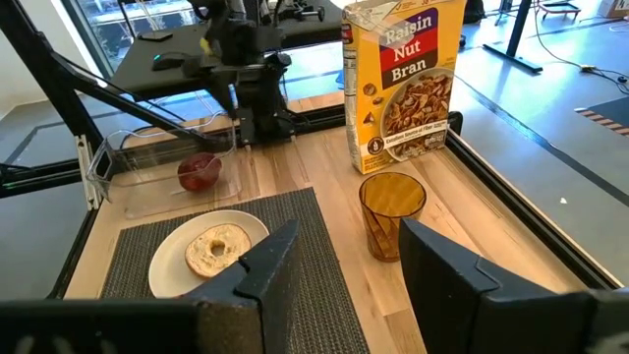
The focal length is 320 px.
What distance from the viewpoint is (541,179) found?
1.901m

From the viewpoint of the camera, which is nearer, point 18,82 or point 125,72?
point 125,72

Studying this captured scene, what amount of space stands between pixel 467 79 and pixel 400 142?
284.3 cm

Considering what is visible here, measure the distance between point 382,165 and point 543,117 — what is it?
2416 mm

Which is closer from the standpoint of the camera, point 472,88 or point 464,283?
point 464,283

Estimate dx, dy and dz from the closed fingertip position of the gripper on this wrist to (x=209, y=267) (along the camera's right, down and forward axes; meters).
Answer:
(-0.174, 0.116, 0.360)

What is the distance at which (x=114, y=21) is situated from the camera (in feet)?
11.059

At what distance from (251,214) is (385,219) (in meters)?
0.248

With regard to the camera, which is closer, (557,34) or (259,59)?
(259,59)

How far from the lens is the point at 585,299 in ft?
0.127

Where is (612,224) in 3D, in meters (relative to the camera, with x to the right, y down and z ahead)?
(1.481, 0.240, 1.598)

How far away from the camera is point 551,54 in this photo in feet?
10.694

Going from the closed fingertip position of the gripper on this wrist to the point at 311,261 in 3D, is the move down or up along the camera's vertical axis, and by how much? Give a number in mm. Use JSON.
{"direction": "down", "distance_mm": 112}

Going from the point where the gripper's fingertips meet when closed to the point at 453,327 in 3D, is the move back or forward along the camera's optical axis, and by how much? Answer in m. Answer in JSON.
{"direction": "back", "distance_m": 0.040}

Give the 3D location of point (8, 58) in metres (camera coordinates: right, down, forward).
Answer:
(-3.149, -1.197, 3.194)

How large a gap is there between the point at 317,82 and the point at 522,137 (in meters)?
1.654

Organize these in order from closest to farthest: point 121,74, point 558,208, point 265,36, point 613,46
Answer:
point 265,36
point 121,74
point 558,208
point 613,46

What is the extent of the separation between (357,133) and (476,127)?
2.149m

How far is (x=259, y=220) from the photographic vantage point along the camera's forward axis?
571 mm

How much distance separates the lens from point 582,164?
6.461 feet

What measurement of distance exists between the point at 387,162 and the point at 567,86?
118.95 inches

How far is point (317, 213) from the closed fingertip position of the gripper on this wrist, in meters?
0.466

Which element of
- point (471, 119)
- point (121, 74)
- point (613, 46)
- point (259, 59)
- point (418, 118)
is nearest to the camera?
point (259, 59)

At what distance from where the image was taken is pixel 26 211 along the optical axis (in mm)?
2053

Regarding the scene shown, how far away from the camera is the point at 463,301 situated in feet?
0.210

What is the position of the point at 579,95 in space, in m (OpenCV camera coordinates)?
(2.145, -0.673, 2.610)

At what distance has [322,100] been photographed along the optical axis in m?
0.891
